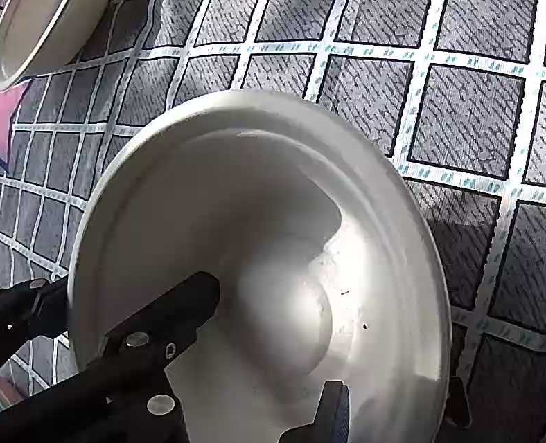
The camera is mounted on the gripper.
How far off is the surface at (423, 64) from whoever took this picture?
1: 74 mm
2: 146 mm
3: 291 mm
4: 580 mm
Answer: 2
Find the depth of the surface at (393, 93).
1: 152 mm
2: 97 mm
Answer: 1
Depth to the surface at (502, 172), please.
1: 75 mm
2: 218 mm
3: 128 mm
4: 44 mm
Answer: 3
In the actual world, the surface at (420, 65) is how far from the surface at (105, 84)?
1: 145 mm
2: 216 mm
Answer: 2
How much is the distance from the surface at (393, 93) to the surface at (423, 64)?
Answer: 16 mm
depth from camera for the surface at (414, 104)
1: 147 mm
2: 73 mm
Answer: 1
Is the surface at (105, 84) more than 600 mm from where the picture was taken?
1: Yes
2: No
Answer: 2
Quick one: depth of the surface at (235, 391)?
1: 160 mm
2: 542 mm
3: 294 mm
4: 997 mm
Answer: 1
